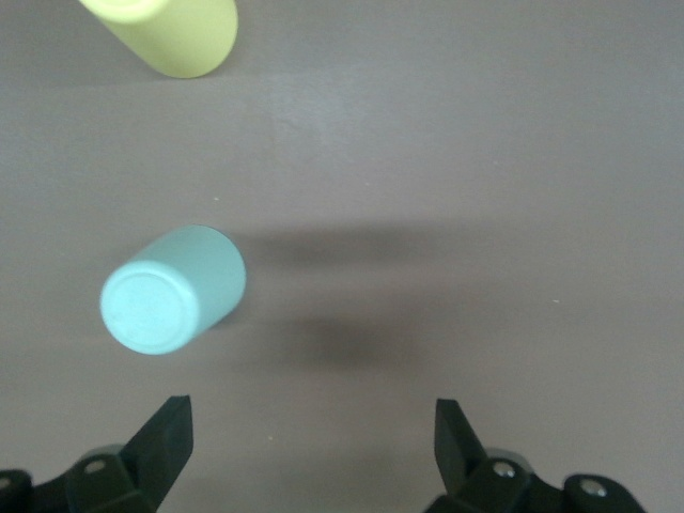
To retreat from the yellow cup at 184,37, should a gripper at the image's centre head left or right in the picture? right
In the camera's view, would moving the gripper a little to the right bring it sideways nearer to the yellow cup at 184,37? no
